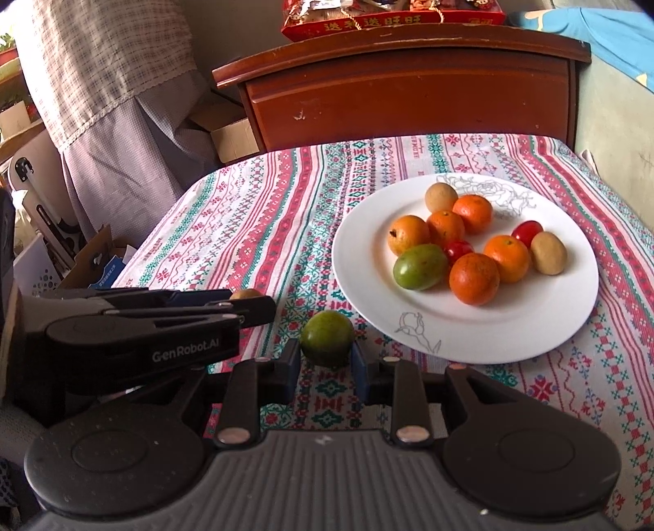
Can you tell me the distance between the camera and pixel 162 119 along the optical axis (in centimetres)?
44.4

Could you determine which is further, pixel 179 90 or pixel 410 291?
pixel 179 90

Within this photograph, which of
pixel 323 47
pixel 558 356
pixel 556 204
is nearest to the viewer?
pixel 558 356

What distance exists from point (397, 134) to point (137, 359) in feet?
1.22

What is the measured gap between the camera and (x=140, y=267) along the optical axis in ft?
1.00

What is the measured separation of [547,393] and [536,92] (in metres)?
0.36

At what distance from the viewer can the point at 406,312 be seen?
17.5 cm

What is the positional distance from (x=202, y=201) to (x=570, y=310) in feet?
1.40

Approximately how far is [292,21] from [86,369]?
59.9 centimetres

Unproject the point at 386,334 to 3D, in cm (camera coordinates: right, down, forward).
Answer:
(3.4, 3.2, 16.3)

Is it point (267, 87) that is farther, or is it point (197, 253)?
point (267, 87)

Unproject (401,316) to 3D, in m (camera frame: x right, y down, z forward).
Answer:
(0.045, 0.024, 0.173)

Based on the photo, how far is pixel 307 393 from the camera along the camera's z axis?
0.533ft

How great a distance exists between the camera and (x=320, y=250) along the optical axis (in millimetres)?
248

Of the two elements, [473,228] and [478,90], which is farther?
[478,90]

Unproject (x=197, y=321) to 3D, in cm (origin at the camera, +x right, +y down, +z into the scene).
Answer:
(-5.4, 1.9, 12.1)

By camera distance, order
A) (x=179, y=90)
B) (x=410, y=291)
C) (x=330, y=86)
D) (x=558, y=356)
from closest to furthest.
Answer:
(x=558, y=356), (x=410, y=291), (x=330, y=86), (x=179, y=90)

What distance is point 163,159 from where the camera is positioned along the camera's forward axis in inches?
19.25

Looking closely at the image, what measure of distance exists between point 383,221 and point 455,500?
23.1cm

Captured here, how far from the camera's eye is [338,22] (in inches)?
15.85

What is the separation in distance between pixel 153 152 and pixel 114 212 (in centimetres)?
16.2

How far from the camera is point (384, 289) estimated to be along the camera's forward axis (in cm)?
19.4

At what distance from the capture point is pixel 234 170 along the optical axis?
403 mm
